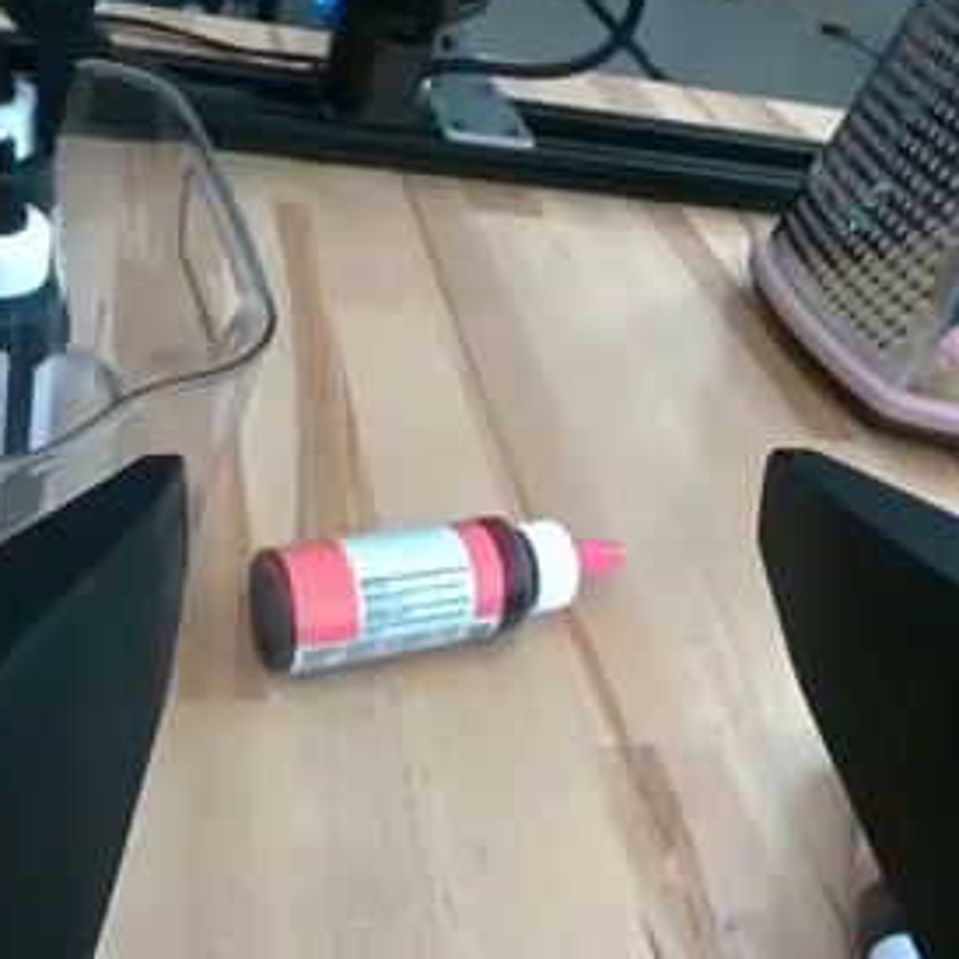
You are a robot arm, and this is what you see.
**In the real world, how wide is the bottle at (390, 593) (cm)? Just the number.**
3.2

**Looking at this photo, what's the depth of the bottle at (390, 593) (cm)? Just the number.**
31.1

